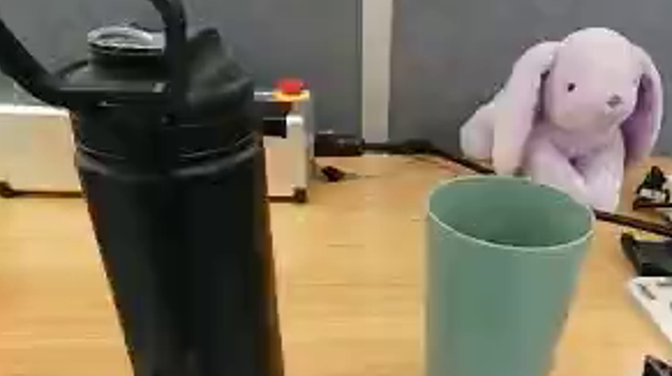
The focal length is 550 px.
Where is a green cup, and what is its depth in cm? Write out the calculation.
Position in the image: (476, 324)
Edges: (427, 325), (559, 328)
Apparent size = √((559 − 427)² + (328 − 325)²) = 132 px
Real size ≈ 6.9 cm
Depth = focal length × real size ÷ apparent size = 550 × 6.9 ÷ 132 = 28.8 cm
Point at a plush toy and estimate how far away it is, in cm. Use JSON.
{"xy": [578, 107], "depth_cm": 62.4}
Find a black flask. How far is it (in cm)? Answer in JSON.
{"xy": [167, 141], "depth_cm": 19.9}
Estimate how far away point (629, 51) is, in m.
0.62
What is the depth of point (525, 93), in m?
0.65
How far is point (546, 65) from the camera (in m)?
0.64
